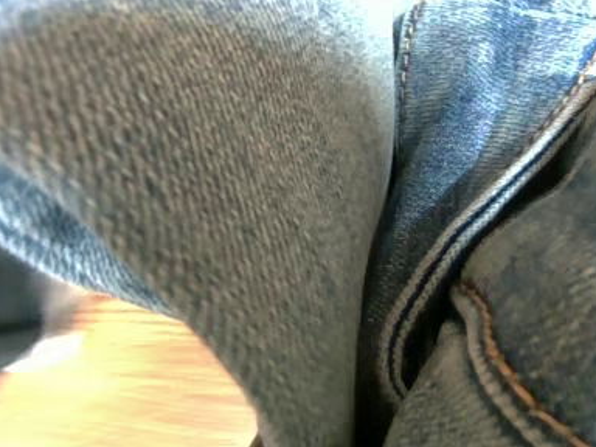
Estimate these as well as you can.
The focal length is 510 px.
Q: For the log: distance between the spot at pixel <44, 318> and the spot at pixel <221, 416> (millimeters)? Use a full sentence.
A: A string stretched from the spot at pixel <44, 318> to the spot at pixel <221, 416> would measure 123 mm.
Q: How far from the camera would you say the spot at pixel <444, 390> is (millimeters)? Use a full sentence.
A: The distance from the camera to the spot at pixel <444, 390> comes out to 66 mm.
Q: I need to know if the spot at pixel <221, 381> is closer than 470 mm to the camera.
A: Yep
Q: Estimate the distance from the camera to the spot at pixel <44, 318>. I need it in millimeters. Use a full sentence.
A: The image puts the spot at pixel <44, 318> at a depth of 332 mm.
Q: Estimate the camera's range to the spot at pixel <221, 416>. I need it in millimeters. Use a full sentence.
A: The spot at pixel <221, 416> is at a depth of 324 mm.
